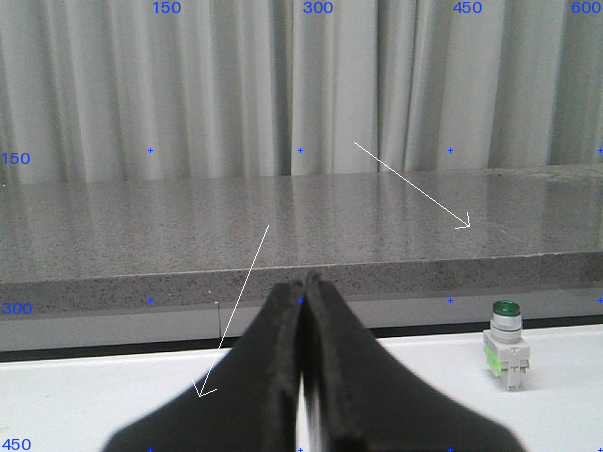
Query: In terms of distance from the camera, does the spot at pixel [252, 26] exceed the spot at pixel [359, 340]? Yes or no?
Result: Yes
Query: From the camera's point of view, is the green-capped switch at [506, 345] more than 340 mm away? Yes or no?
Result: Yes
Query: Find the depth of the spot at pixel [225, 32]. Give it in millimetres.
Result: ~1081 mm
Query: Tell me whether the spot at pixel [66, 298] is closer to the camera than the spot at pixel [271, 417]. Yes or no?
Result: No
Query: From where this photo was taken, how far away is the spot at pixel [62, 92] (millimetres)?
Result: ~1104 mm
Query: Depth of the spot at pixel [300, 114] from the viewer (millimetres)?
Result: ~1114 mm
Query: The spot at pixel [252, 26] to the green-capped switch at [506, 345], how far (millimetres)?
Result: ~892 mm
